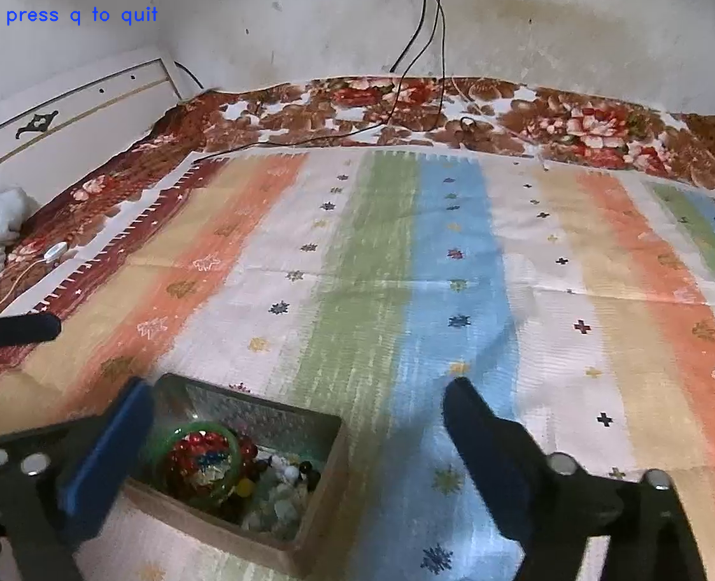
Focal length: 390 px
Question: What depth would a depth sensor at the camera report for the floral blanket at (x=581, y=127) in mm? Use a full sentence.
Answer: The range from the camera to the floral blanket at (x=581, y=127) is 809mm.

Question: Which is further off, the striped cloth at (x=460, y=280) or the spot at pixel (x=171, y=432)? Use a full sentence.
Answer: From the camera's viewpoint, the farther of the striped cloth at (x=460, y=280) and the spot at pixel (x=171, y=432) is the striped cloth at (x=460, y=280).

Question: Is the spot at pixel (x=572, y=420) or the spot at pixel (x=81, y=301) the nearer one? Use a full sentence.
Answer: Of the spot at pixel (x=572, y=420) and the spot at pixel (x=81, y=301), nearest the camera position is the spot at pixel (x=572, y=420).

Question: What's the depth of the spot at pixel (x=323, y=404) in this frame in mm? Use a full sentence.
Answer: Measured from the camera, the spot at pixel (x=323, y=404) is 319mm away.

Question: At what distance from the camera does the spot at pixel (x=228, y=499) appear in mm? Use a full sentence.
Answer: The image puts the spot at pixel (x=228, y=499) at a depth of 237mm.

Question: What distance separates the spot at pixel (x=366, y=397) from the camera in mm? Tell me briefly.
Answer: The spot at pixel (x=366, y=397) sits 325mm from the camera.

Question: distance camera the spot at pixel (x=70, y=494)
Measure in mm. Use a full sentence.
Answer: Measured from the camera, the spot at pixel (x=70, y=494) is 55mm away.

